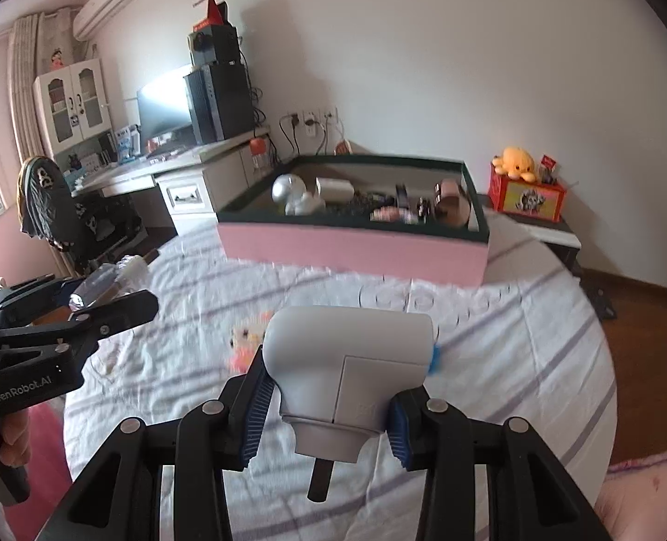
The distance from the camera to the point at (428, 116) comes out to one hundred ten centimetres.
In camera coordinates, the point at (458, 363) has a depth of eighteen centimetres.
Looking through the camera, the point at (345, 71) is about one hundred eight centimetres away.
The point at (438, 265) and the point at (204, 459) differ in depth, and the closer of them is the point at (204, 459).
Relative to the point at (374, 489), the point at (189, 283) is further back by seventeen centimetres.
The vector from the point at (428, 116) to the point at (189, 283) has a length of one hundred twenty-three centimetres.
